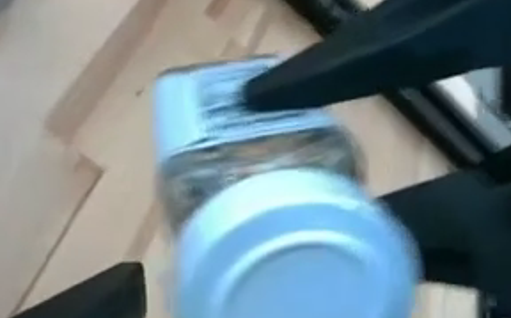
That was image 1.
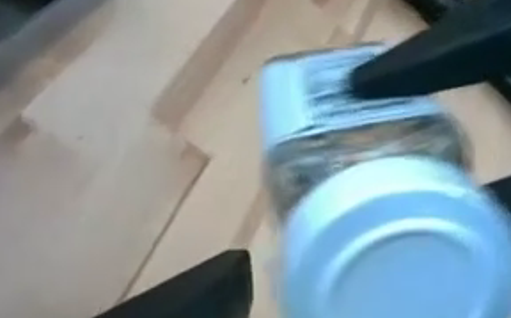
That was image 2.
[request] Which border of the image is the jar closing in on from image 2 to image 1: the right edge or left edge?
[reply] left edge
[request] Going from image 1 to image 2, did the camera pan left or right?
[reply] left
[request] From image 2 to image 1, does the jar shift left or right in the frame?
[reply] left
